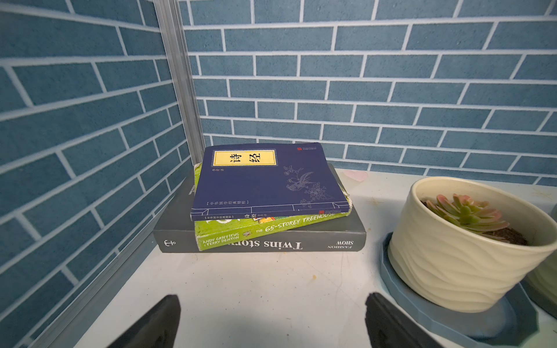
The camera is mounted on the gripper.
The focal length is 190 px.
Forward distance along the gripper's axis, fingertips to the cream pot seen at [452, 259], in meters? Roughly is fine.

0.06 m

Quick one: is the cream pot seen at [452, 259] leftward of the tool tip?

no

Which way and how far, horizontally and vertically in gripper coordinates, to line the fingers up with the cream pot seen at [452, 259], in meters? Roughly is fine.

0.16 m to the right, 0.04 m down

